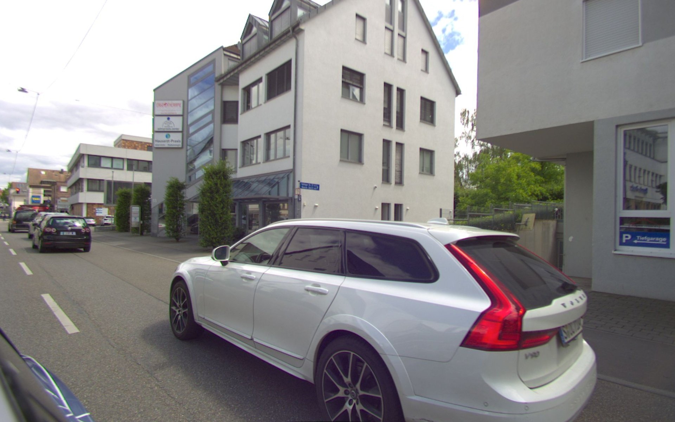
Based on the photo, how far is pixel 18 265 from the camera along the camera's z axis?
10.4 m

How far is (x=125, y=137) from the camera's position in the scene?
194 ft

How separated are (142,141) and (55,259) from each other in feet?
182

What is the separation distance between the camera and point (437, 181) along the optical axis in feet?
76.9

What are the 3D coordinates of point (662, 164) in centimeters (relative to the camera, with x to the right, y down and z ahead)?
(651, -88, 691)

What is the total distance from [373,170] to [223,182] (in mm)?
8038

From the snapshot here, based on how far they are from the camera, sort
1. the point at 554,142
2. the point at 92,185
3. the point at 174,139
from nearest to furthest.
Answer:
1. the point at 554,142
2. the point at 174,139
3. the point at 92,185

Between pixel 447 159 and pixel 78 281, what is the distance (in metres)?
21.8

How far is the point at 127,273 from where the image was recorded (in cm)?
945

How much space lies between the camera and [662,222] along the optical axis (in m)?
6.88

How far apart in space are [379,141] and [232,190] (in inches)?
338

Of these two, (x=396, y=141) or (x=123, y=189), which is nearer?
(x=396, y=141)

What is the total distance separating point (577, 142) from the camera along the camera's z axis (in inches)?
395

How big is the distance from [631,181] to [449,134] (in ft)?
58.2

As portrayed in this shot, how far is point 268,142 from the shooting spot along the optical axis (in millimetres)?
19447

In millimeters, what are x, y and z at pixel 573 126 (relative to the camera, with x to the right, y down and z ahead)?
(5704, -1924, 8294)

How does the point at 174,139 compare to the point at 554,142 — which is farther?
the point at 174,139

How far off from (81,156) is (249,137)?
52940mm

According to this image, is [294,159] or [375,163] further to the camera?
[375,163]

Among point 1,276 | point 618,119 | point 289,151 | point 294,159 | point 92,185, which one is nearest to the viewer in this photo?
point 618,119

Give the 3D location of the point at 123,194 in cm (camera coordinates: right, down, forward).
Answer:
(-1910, -139, 3211)

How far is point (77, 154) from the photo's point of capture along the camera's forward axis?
56819 mm

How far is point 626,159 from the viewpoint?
7339mm
